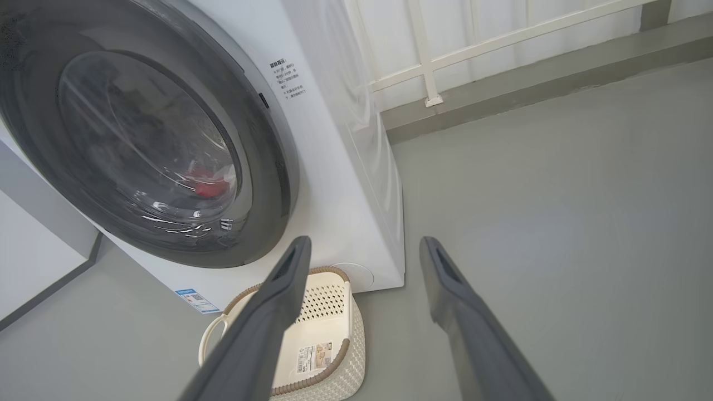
The surface at 317,29 and the surface at 265,153 sit about 194 mm from each other.
Out of the surface at 226,225 and the surface at 197,98, closest to the camera is the surface at 197,98.
In the real scene, the surface at 629,316 and the surface at 226,225 are separated by 657 mm, point to point.
From the viewpoint of this photo, the surface at 317,29 is 381 mm away.
